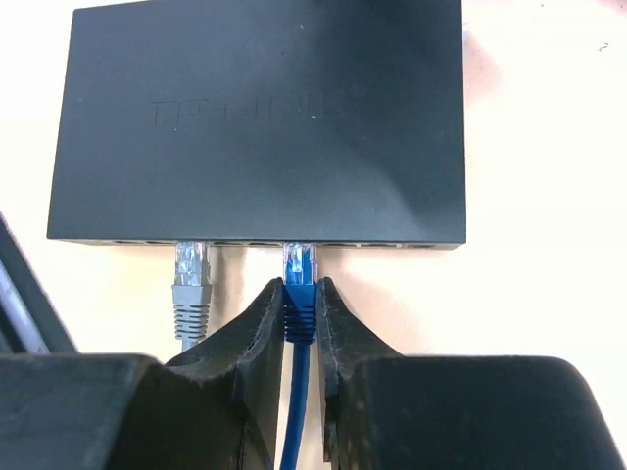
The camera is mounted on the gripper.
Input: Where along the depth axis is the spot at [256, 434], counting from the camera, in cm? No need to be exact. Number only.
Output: 7
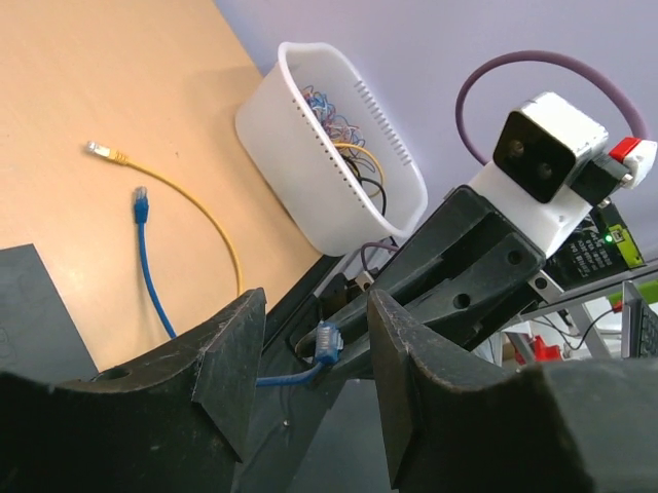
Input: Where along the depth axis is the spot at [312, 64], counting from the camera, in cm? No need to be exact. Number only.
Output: 70
